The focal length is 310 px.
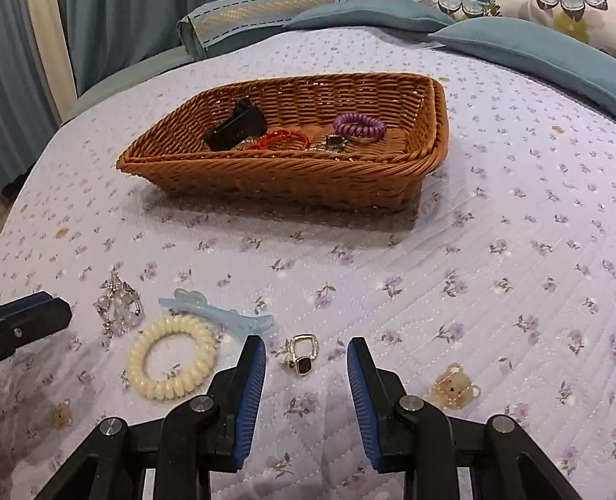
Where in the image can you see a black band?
(232, 124)

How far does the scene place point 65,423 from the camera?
0.124 metres

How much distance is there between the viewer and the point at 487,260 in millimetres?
173

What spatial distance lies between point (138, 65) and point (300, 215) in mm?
1898

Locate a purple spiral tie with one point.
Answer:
(358, 124)

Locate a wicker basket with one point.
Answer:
[258,177]

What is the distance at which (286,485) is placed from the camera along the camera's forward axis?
10.2cm

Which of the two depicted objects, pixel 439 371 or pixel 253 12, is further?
pixel 253 12

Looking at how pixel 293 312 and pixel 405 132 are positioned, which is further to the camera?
pixel 405 132

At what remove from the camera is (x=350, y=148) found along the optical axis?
26.3 cm

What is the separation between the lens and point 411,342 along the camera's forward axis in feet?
0.476

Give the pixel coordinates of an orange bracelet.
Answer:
(281,137)

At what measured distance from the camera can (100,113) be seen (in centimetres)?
66.6

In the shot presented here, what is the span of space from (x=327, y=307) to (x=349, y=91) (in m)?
0.241

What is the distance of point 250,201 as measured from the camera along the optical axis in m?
0.256

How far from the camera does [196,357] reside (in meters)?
0.153

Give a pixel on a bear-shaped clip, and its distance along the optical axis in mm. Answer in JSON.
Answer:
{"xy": [451, 389], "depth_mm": 122}

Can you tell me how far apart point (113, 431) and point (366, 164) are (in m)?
0.163

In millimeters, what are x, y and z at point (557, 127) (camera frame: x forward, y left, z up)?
(316, -360, 185)

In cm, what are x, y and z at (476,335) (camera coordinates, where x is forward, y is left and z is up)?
(14.0, -8.7, -4.3)

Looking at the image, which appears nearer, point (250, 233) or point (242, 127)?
point (250, 233)

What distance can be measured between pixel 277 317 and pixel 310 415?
61 millimetres

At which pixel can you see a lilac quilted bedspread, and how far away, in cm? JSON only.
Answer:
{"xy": [510, 258], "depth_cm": 17.1}
